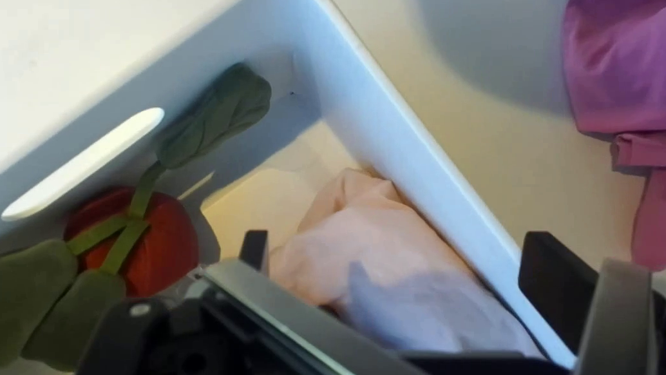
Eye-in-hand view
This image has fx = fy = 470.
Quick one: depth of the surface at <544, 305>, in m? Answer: Approximately 0.150 m.
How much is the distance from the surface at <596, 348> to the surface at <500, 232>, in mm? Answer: Best guess: 117 mm.
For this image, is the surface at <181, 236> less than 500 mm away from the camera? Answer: yes
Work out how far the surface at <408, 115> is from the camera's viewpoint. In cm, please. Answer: 20.2 cm, roughly.
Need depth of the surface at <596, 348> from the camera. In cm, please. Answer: Approximately 8.9 cm.
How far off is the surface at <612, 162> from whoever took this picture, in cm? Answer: The surface at <612, 162> sits about 37.7 cm away.
